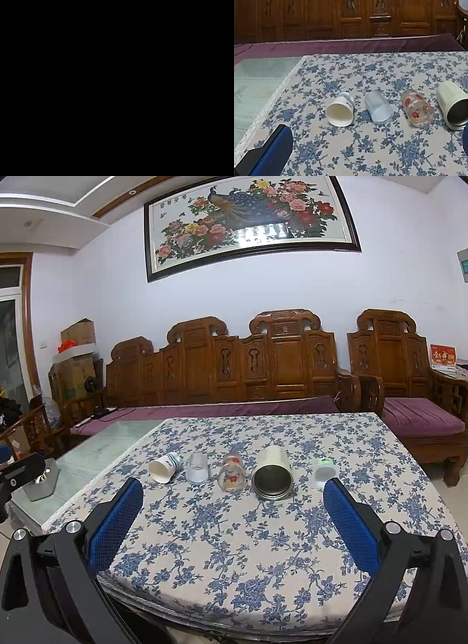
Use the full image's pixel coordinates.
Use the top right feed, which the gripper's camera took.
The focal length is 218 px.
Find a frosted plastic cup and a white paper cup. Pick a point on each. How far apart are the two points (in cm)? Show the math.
Frosted plastic cup: pixel (378, 107), depth ~ 55.5 cm
White paper cup: pixel (339, 111), depth ~ 53.2 cm
Offset across the image ~ 9.7 cm
Depth offset = 55.5 - 53.2 = 2.3 cm
Distance = sqrt(offset across the image**2 + depth offset**2) = sqrt(9.7**2 + 2.3**2) = 10.0 cm
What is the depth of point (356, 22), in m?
1.61
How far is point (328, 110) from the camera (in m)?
0.53
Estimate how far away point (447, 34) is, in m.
1.56
